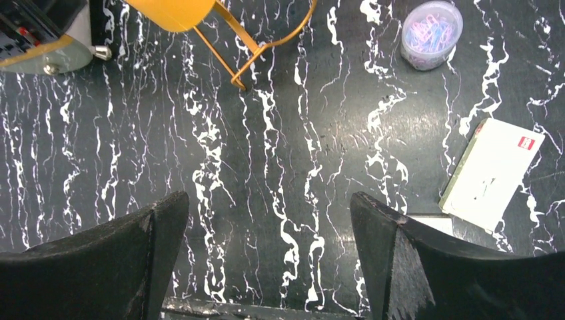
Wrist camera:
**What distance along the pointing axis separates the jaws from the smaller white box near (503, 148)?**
~12.0 centimeters

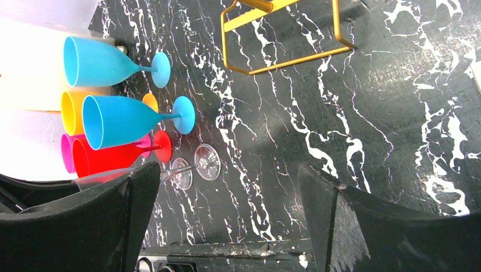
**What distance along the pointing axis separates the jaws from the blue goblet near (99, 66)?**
~26.7 centimeters

